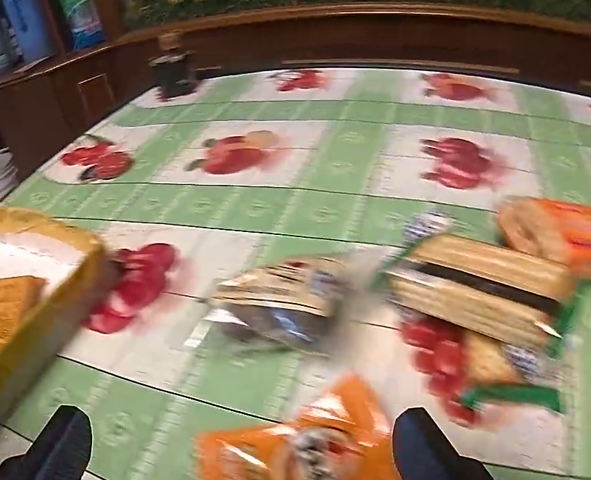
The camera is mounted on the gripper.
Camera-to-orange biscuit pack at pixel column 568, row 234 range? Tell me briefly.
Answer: That's 22.6 cm.
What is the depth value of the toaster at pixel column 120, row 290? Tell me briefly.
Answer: I can't tell, because I don't see any toaster.
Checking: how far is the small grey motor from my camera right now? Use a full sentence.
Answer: No small grey motor in view, so I can't say.
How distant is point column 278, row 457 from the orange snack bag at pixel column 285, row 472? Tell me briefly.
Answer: roughly 0.7 cm
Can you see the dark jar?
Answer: Yep.
